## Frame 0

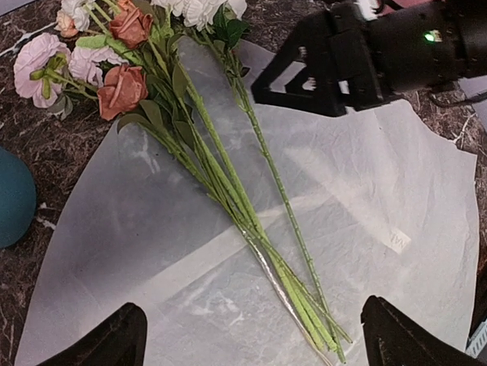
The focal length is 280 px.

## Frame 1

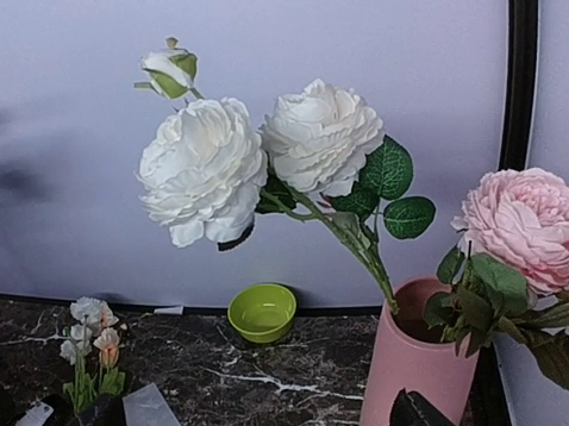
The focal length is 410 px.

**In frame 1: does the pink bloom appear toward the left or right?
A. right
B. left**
A. right

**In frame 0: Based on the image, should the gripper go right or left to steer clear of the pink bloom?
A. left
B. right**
B. right

